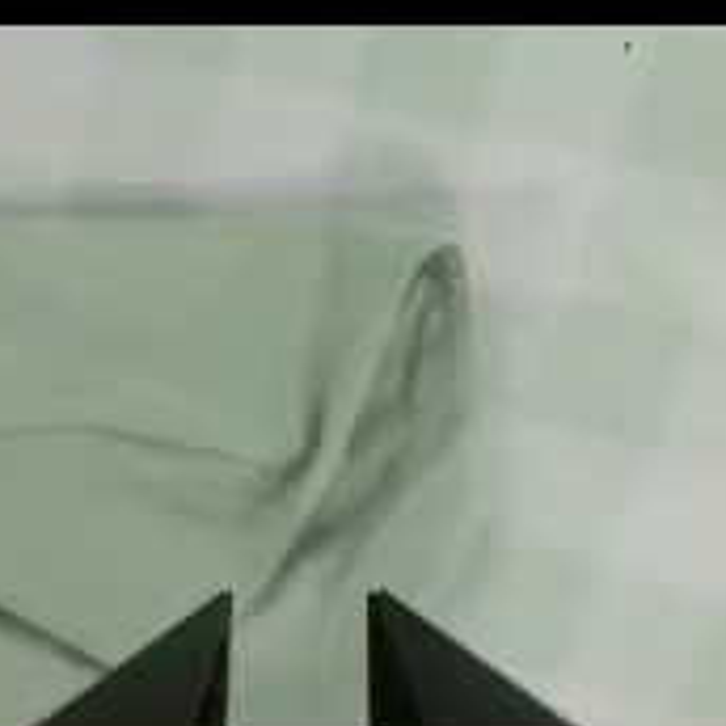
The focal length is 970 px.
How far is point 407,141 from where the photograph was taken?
0.991ft

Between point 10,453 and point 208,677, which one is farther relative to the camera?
point 10,453

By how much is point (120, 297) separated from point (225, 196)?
0.154 ft

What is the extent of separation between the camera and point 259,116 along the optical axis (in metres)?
0.30

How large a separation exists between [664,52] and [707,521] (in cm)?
14.0

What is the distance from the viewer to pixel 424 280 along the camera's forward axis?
0.999ft

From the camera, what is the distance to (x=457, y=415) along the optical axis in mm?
307

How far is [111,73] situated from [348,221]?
0.288 ft

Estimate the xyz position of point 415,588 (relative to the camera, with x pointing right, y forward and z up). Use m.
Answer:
(0.017, 0.311, -0.073)

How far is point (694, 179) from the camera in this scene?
298mm

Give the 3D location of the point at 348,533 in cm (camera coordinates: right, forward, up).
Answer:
(-0.5, 31.1, -5.5)

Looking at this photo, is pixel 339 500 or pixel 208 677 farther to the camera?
pixel 339 500

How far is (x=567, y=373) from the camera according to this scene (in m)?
0.30

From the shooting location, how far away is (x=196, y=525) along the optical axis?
12.33 inches

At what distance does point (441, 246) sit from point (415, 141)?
33mm

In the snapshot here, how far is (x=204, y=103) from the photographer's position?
0.30m

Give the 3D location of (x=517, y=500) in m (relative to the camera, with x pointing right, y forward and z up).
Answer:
(0.048, 0.307, -0.043)

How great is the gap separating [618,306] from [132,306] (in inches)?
5.95

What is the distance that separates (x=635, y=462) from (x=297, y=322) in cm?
11.4

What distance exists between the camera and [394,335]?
306mm
